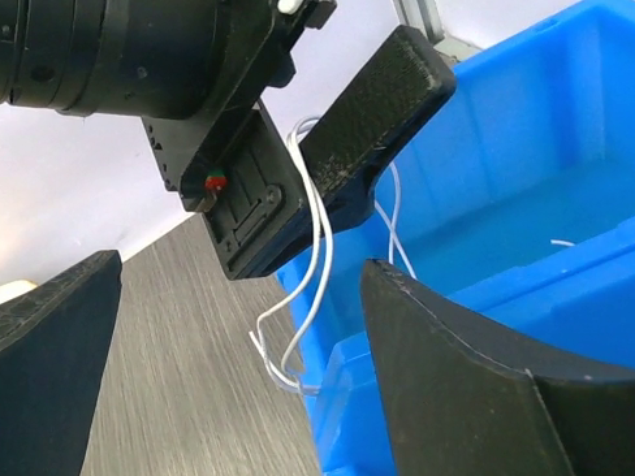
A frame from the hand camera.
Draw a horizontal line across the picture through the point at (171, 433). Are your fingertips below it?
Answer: nope
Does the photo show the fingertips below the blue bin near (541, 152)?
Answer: yep
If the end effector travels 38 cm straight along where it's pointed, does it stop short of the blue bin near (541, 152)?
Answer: nope
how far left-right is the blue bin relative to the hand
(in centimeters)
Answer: right: 19.1 cm
